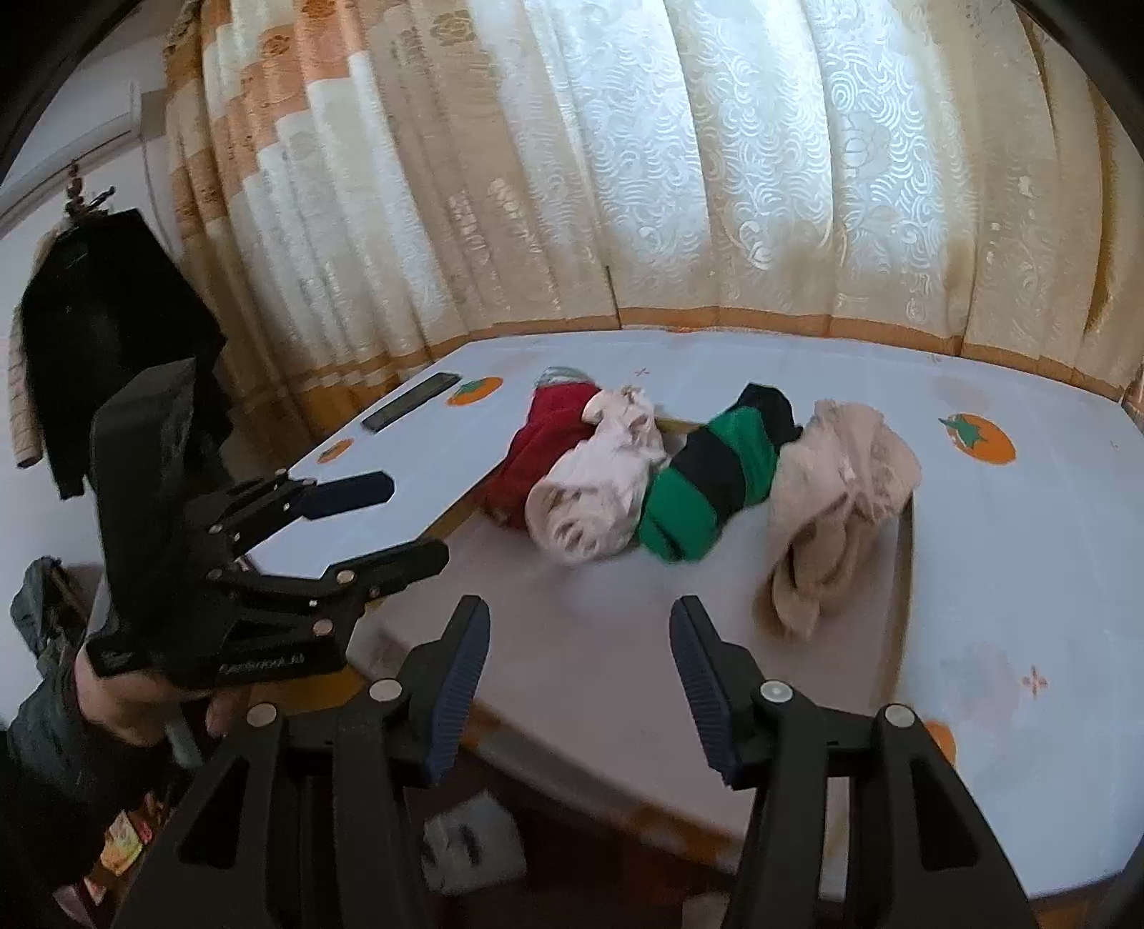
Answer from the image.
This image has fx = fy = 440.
Prompt: would the dark phone travel farther from the camera or closer to it on its way to the pale cloth seen at (x=581, y=514)?
Response: Closer.

Prompt: is the pale cloth seen at (x=581, y=514) too wide for a gripper opening of 5 inches? Reply YES or NO.
Response: NO.

Prompt: If someone dragged the red garment seen at (x=554, y=427) to the dark phone, would that drag bring the object closer to the camera or farther from it?
Response: Farther.

